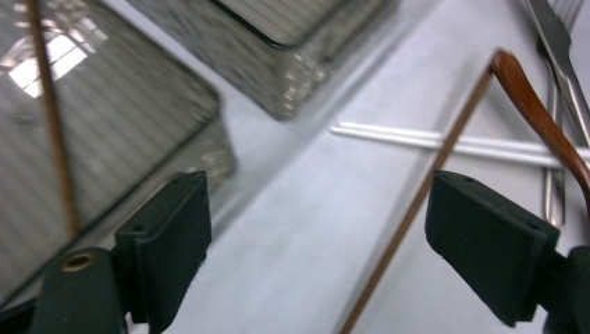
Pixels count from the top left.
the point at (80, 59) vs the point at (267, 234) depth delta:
1.2 inches
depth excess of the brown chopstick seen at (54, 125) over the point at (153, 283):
5.3 inches
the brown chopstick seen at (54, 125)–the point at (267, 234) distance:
6.3 inches
